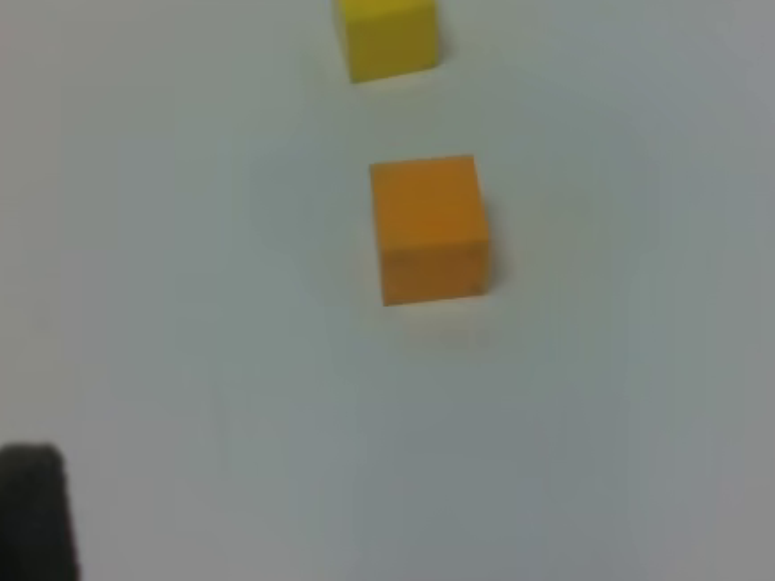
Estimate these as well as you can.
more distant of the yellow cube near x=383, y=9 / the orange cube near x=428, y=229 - the yellow cube
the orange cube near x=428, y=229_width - 0.040 m
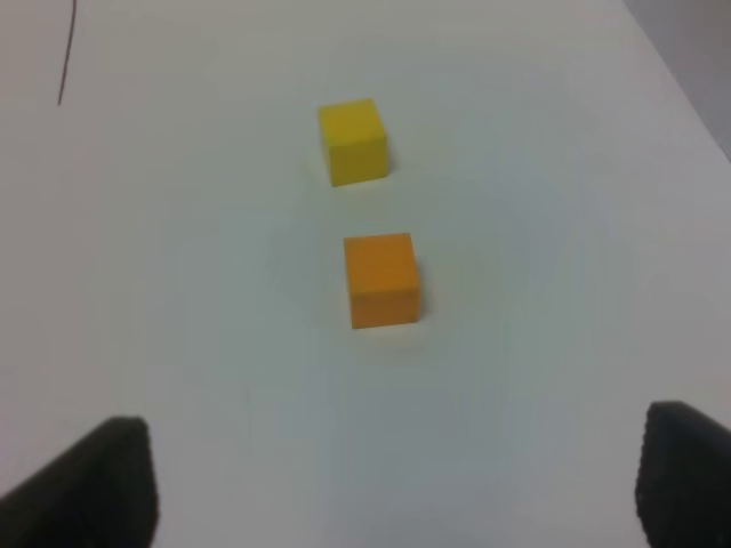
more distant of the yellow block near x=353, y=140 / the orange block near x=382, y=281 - the yellow block
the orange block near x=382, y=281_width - 0.041 m
